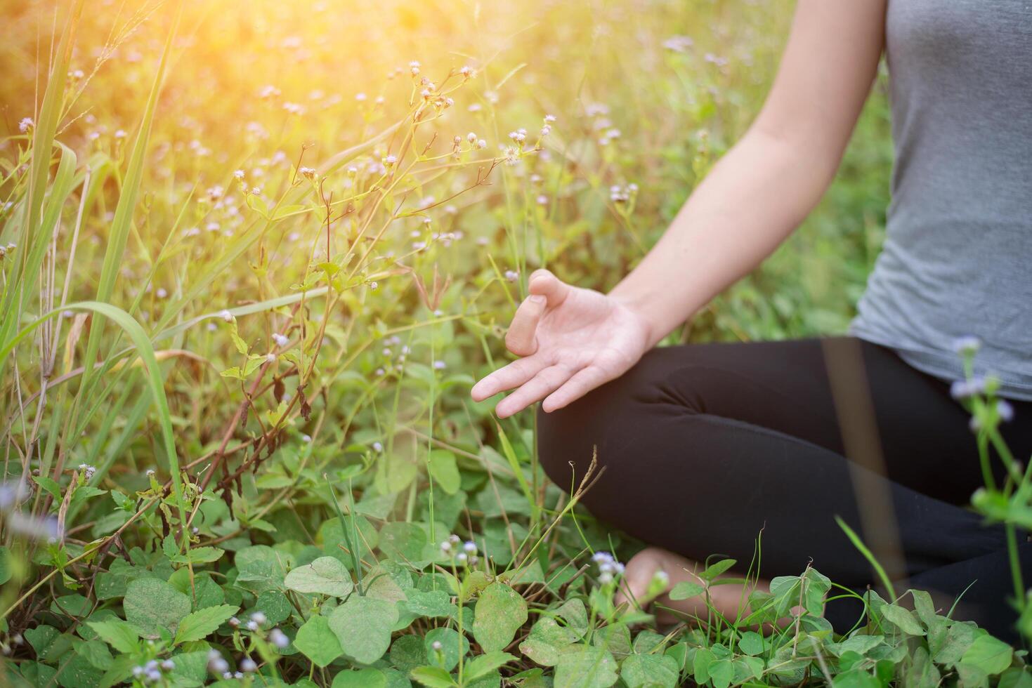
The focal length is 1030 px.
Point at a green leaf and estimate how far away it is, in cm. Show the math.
Position in the image: (321, 578)
Opposite edges: (286, 577), (350, 578)
Apparent size = √((350 − 286)² + (578 − 577)²) = 64 px
Physical size ≈ 6.7 cm
Depth = focal length × physical size ÷ apparent size = 1030 × 6.7 ÷ 64 = 107.8 cm
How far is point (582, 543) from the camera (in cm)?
135.6
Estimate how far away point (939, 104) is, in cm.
132.6
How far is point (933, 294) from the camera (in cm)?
135.8
